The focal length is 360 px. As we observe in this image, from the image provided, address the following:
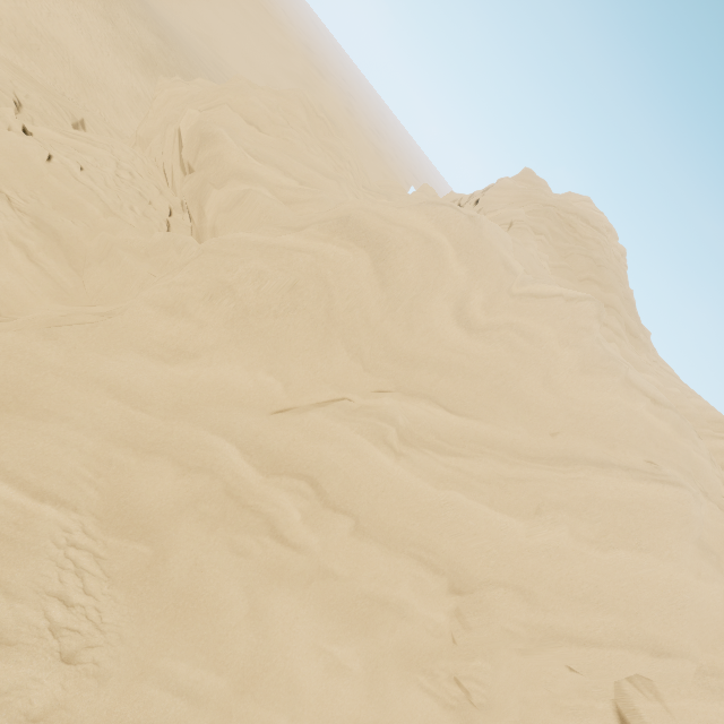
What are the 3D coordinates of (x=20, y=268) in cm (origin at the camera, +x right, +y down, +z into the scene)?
(-1020, -279, 1083)

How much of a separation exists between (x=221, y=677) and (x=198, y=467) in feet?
10.7

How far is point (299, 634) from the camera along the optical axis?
631 centimetres

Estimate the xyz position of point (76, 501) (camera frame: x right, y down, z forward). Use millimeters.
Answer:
(-4593, 2246, 5820)

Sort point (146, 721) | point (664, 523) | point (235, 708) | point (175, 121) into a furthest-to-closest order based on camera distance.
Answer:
point (175, 121)
point (664, 523)
point (235, 708)
point (146, 721)

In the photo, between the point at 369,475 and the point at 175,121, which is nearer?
the point at 369,475

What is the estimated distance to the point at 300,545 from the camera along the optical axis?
666 centimetres

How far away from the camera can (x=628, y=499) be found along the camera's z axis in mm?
7551

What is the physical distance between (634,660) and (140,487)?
10.3m

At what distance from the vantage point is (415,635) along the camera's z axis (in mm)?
7336

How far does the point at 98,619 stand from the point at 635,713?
1100cm

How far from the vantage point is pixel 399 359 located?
8.50 meters

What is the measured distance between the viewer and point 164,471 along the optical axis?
6301 millimetres

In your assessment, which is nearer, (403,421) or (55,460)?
(55,460)

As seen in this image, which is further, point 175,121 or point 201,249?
point 175,121

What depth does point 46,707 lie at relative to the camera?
181 inches

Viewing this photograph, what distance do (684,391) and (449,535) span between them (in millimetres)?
13181

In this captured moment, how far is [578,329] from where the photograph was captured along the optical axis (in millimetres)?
8656

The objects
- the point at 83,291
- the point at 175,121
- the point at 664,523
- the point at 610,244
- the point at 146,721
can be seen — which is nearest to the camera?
the point at 146,721

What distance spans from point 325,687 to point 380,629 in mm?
1314

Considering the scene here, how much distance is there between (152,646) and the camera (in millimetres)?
5512

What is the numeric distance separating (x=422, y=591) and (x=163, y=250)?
1147 cm

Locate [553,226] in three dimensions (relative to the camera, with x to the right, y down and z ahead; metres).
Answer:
(8.86, -6.24, 16.72)
